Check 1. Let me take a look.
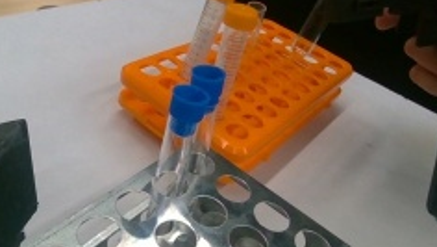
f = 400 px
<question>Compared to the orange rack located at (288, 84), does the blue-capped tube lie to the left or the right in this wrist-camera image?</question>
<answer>left</answer>
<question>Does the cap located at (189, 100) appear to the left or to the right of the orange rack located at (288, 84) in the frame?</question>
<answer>left</answer>
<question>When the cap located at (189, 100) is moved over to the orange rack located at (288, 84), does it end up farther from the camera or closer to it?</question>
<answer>farther</answer>
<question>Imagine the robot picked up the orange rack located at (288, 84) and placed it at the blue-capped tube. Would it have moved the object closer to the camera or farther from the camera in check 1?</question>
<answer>closer</answer>
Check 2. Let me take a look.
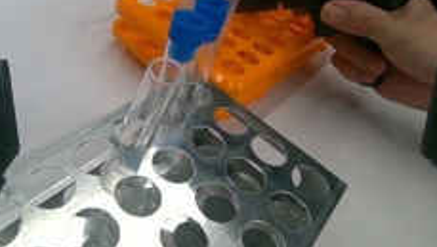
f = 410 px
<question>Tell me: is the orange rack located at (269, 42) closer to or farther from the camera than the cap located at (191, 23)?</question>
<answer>farther</answer>
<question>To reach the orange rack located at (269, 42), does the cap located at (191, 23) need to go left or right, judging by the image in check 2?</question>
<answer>right</answer>
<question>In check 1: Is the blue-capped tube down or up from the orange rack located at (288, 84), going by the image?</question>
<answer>down</answer>
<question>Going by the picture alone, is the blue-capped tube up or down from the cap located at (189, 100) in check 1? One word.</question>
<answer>down</answer>
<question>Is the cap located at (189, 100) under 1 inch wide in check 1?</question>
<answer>Yes.</answer>
